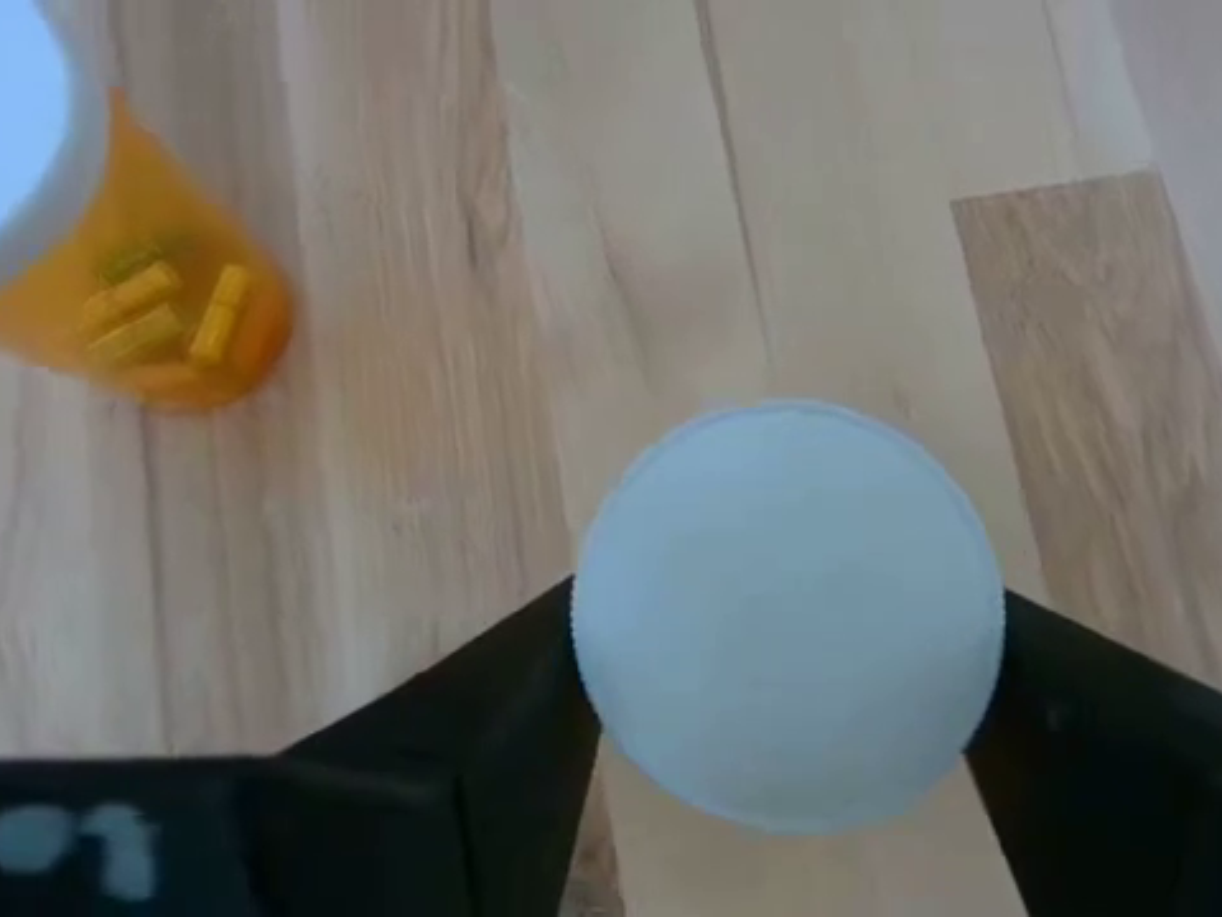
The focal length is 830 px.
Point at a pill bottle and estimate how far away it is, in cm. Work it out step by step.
Pixel: (787, 612)
Opposite edges: (573, 586), (1001, 647)
Size in the image = √((1001 − 573)² + (647 − 586)²) = 432 px
Physical size ≈ 4.4 cm
Depth = focal length × physical size / size in the image = 830 × 4.4 / 432 = 8.5 cm
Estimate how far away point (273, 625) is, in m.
0.150
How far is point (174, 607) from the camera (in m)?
0.150
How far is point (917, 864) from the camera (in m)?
0.144
